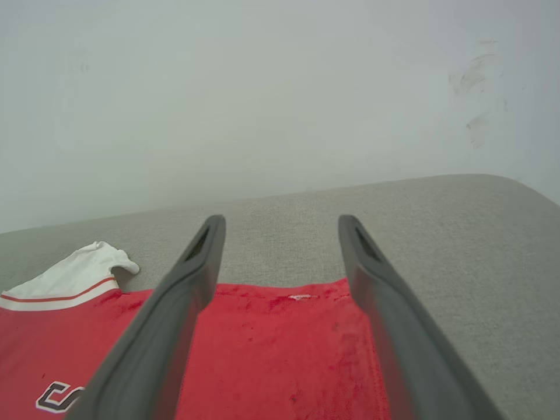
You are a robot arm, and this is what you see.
<question>What's the spatial distance between the hem located at (276, 291) and the spot at (443, 49)? Give it in inches. A rough figure will do.</question>
<answer>20 inches</answer>
<question>7 inches: is the hem located at (276, 291) farther than that from the camera? Answer yes or no.</question>
<answer>Yes</answer>
<question>At what distance from the camera does the spot at (382, 186) appear? Give it in inches. A rough figure will do.</question>
<answer>18 inches</answer>
<question>does the spot at (363, 101) exceed 40 inches in distance from the camera
Answer yes or no.</question>
<answer>No</answer>
<question>Is the spot at (443, 345) or is the spot at (443, 49) the farther one from the camera?</question>
<answer>The spot at (443, 49)</answer>
<question>Depth to the spot at (321, 40), please. Give it in inches. A rough figure will do.</question>
<answer>20 inches</answer>
<question>I'd like to know which is nearer the camera: the spot at (431, 269) or the spot at (177, 136).</question>
<answer>The spot at (431, 269)</answer>
<question>Report the point-to-point distance between the spot at (177, 136) and the spot at (363, 101). Give it in inches. A rough figure will do.</question>
<answer>15 inches</answer>
